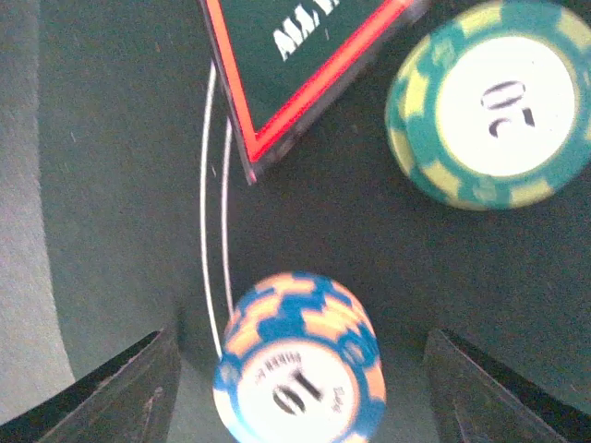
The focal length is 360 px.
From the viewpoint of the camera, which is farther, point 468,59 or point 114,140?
point 114,140

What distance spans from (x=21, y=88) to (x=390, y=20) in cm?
9.2

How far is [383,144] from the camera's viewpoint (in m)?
0.087

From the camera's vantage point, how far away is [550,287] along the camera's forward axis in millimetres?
91

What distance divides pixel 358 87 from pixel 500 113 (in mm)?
31

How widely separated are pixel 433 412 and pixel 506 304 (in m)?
0.034

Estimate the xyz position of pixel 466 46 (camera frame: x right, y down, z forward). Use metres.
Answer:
(0.034, -0.034, 0.069)

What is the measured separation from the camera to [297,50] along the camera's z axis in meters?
0.074

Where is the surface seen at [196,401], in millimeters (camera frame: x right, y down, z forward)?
(-28, 52, 105)

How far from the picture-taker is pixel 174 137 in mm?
90

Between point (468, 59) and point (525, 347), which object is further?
point (525, 347)

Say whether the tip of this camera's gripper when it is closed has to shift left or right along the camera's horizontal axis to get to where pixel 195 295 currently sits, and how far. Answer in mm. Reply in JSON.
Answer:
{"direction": "left", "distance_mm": 29}

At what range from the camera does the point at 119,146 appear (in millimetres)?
92

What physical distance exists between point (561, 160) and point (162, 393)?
0.102 m

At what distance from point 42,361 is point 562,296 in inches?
5.78

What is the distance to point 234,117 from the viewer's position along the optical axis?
3.15 inches

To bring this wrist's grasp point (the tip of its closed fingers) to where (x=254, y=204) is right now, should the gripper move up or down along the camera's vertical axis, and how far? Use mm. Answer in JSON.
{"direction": "up", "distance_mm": 38}

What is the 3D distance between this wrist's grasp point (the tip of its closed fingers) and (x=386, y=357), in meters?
0.023

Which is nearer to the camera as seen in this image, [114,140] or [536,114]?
[536,114]

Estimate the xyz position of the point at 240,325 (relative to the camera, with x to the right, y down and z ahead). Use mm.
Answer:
(-12, 24, 85)

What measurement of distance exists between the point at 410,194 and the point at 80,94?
86 millimetres

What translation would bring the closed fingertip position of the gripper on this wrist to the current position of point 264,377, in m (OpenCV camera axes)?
(-0.009, 0.002, -0.014)

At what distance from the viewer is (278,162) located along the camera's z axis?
3.53 inches

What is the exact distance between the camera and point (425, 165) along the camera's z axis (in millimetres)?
75

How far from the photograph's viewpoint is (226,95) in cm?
7.9
